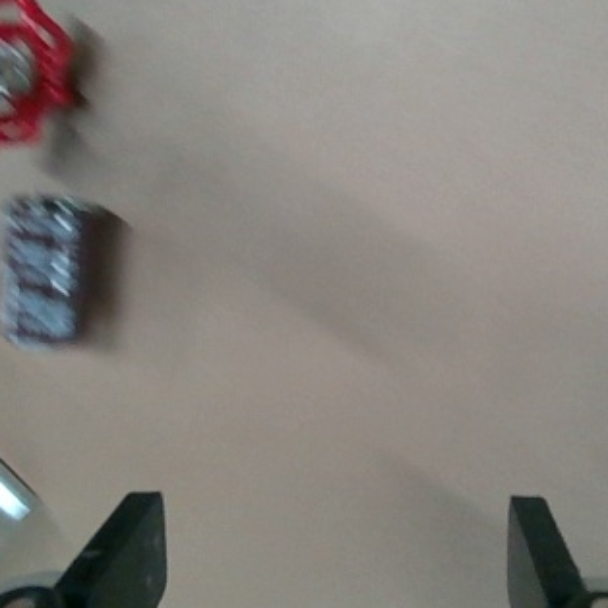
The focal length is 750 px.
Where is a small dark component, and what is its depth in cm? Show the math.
Position in the image: (51, 233)
Edges: (47, 348), (57, 197)
Span in pixels = sqrt((57 - 47)**2 + (348 - 197)**2) = 151 px
Real span ~ 5.0 cm
Distance = focal length * real span / span in pixels = 750 * 5.0 / 151 = 24.8 cm
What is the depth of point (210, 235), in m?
0.26
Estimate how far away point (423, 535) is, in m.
0.26
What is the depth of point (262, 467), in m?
0.27
